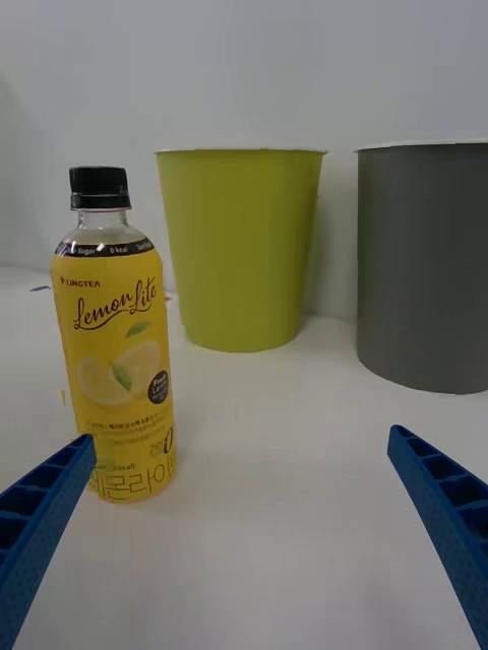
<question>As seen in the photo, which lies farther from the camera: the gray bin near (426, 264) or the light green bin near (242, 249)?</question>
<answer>light green bin</answer>
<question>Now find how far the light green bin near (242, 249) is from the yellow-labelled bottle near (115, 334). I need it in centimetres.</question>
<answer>24.2</answer>
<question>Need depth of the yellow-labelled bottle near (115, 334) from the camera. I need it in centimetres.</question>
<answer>21.8</answer>
